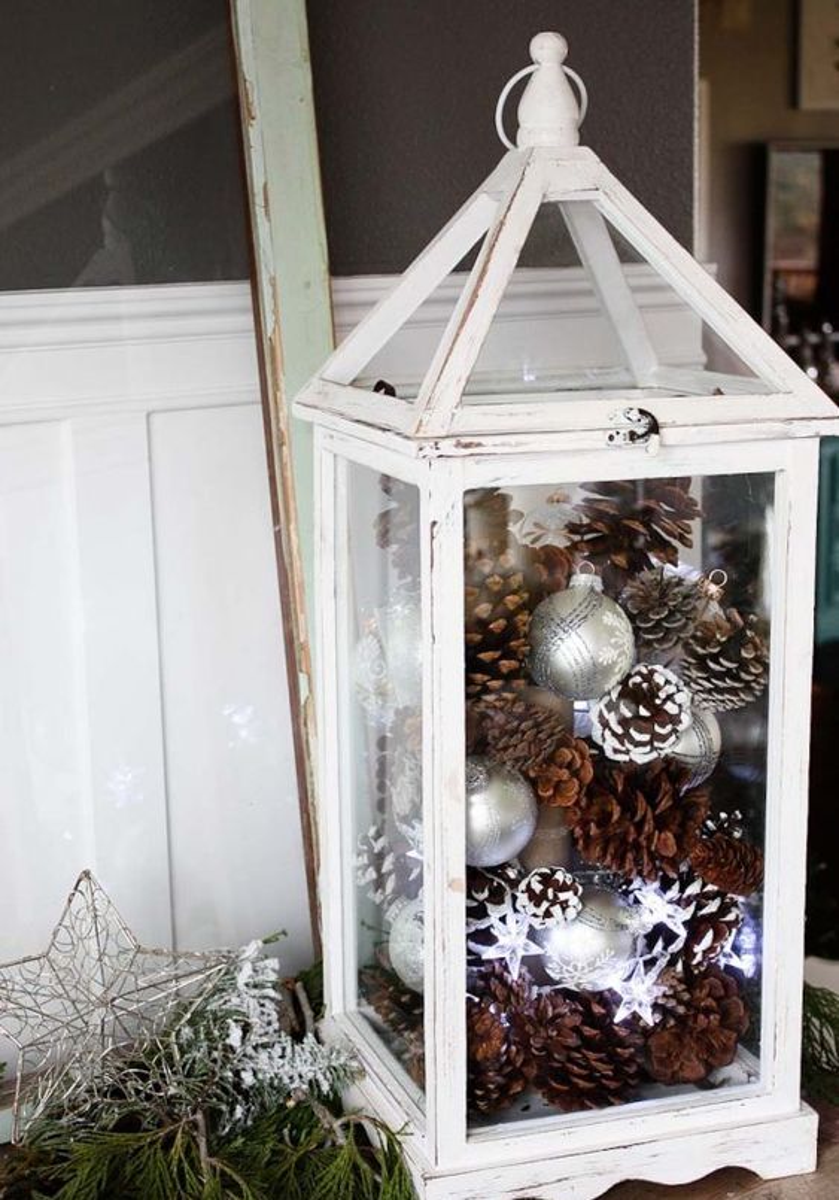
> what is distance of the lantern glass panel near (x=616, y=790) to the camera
Somewhere near 1.416 meters.
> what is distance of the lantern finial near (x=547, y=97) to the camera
Somewhere near 1.395 meters.
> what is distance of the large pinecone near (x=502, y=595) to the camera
Somewhere near 1.368 meters.
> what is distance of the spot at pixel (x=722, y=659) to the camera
Somewhere near 1.430 meters.
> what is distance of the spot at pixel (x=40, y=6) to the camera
Somewhere near 1.569 meters.
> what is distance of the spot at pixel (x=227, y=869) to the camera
Somewhere near 1.728 meters.
